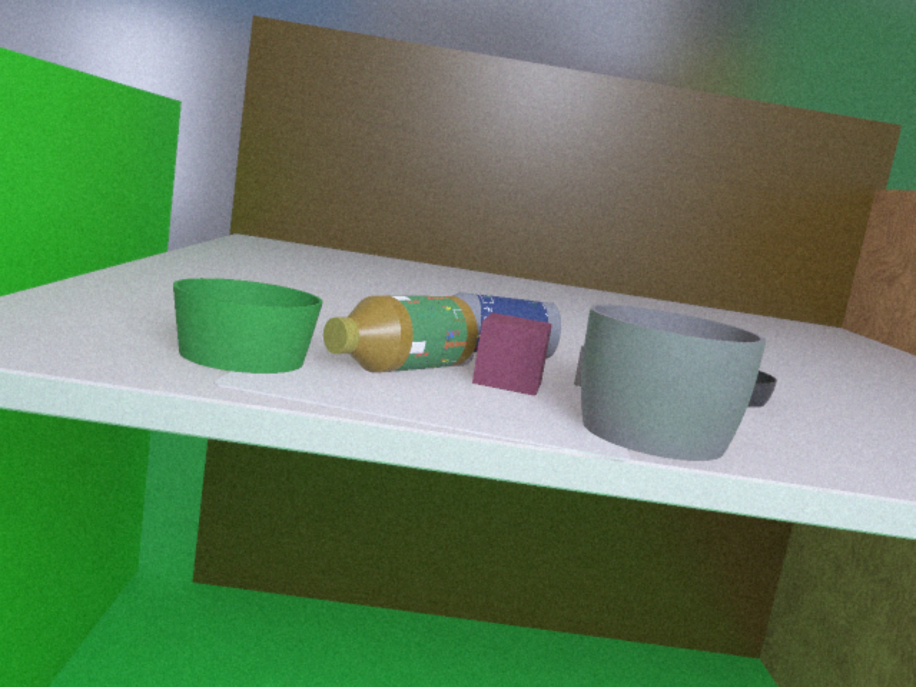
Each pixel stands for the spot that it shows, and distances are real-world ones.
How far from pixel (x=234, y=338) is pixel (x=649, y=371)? 310 millimetres.
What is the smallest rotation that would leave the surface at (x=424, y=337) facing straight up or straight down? 82 deg.
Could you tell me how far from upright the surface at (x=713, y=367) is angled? 1 deg.
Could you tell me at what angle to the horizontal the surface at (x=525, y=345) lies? 90 deg.
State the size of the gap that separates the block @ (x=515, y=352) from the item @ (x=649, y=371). 47 millimetres.
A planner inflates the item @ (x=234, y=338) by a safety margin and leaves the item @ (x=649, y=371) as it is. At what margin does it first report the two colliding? 215 millimetres.
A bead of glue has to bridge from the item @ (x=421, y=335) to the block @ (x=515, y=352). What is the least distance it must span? 7 millimetres.
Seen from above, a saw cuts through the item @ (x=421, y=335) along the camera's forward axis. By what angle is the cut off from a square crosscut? 48 deg.
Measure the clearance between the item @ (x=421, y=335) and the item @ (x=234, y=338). 8 millimetres.
